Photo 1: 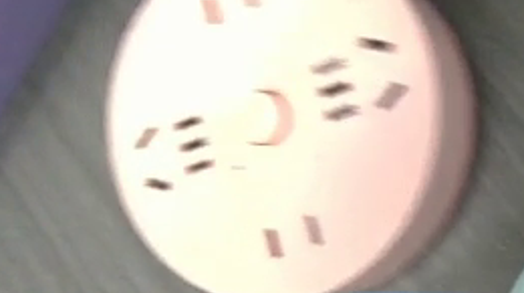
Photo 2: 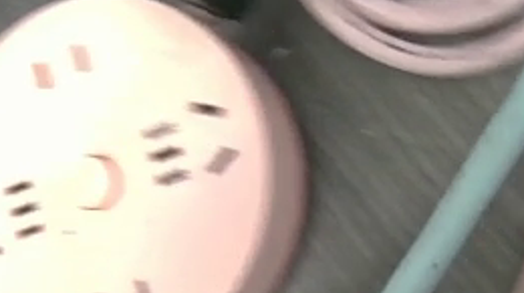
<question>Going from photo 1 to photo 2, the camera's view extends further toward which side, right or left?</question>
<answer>Right.</answer>
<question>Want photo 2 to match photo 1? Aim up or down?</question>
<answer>Down.</answer>
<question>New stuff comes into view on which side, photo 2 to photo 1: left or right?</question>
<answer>Left.</answer>
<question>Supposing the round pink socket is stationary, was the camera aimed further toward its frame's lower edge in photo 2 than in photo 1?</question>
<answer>No.</answer>
